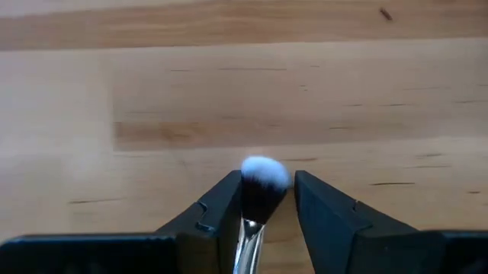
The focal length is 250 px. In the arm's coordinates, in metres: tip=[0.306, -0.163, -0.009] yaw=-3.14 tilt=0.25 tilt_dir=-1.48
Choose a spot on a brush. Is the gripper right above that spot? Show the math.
Brush: at (267, 178)
Where the gripper would land: (273, 180)
Gap right in the image ≈ -0.003 m
Gap up in the image ≈ 0.002 m
Image right, in the arm's axes = (cos(yaw), sin(yaw)) = (cos(-3.14), sin(-3.14)) = (-1.000, -0.002)
Image up, in the arm's axes = (-sin(yaw), cos(yaw)) = (0.002, -1.000)
Move = gap right * image right + gap up * image up = -0.003 * (-1.000, -0.002) + 0.002 * (0.002, -1.000) = (0.003, -0.002) m
Target = tip + move = (0.306, -0.163) + (0.003, -0.002) = (0.309, -0.165) m
Length of the move = sqrt(0.003^2 + (-0.002)^2) = 0.004 m
Lined up (within 0.02 m)? 0.004 < 0.02, so yes
